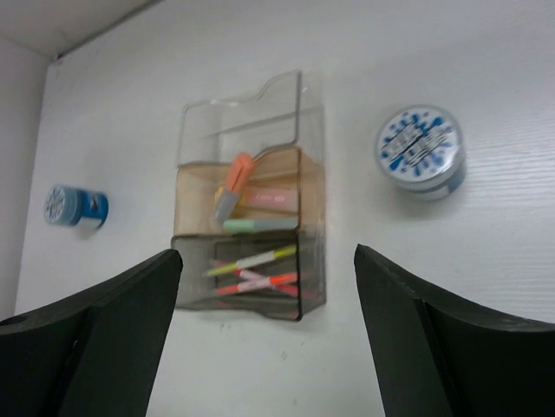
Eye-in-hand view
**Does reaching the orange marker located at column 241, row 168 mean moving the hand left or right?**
left

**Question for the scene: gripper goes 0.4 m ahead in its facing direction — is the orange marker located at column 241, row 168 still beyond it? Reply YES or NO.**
NO

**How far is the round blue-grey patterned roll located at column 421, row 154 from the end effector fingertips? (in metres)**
0.166

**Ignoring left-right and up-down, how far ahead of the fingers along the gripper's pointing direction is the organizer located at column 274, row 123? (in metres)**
0.267

